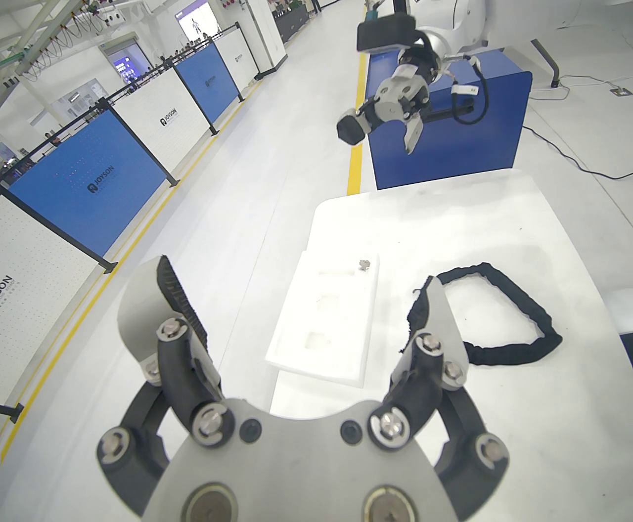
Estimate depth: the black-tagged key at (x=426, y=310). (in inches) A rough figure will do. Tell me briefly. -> I can't see the black-tagged key here.
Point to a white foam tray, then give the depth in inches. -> (x=331, y=317), 20 in
